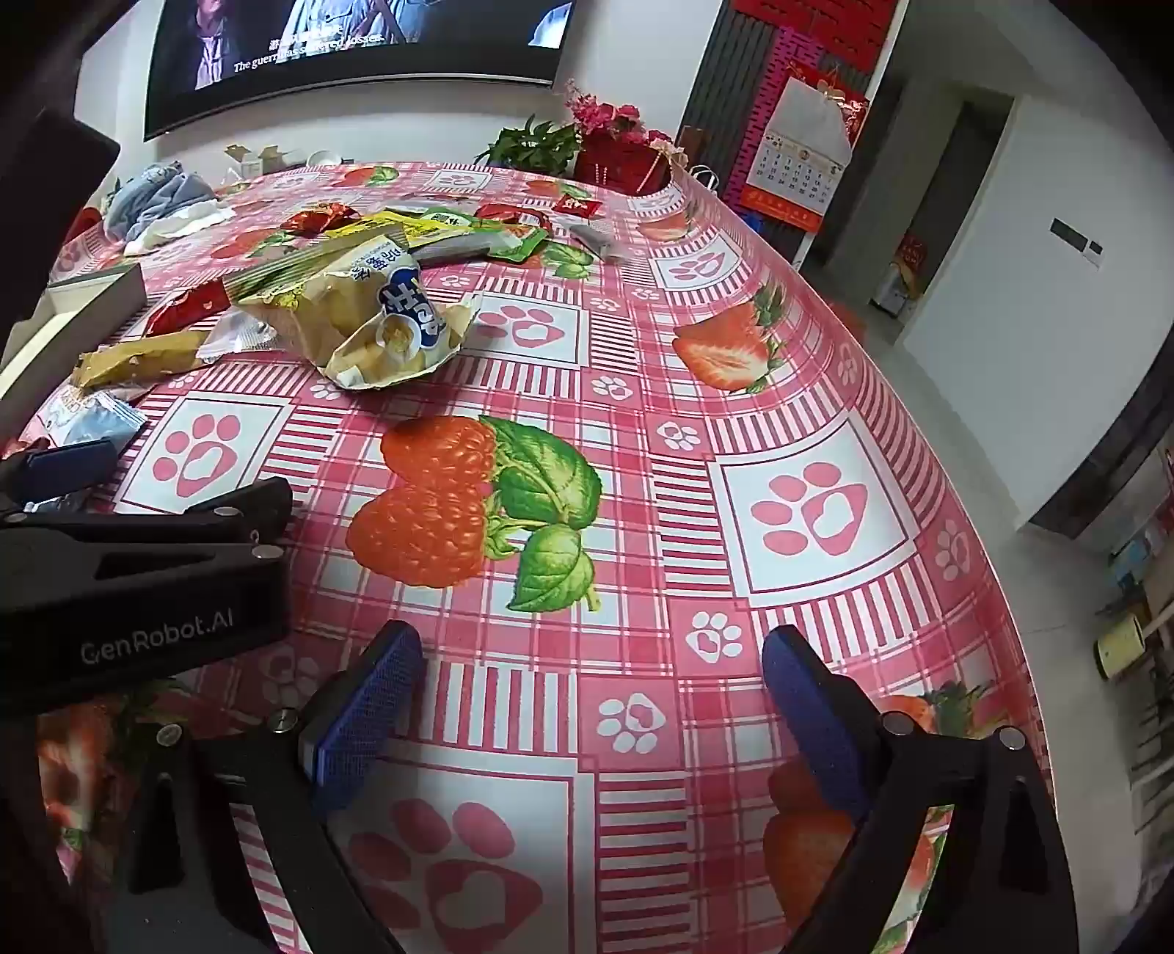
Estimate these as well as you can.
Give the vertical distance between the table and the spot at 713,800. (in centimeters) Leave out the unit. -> 0.0
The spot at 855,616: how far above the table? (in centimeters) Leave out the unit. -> 1.7
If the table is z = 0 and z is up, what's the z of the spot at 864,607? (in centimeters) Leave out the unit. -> 2.0
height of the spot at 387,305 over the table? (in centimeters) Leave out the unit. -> 3.4
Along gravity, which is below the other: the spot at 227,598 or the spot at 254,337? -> spot at 254,337
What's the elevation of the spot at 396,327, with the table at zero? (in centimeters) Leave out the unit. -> 2.5
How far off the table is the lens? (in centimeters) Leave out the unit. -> 12.3
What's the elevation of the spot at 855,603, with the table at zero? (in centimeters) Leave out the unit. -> 1.8
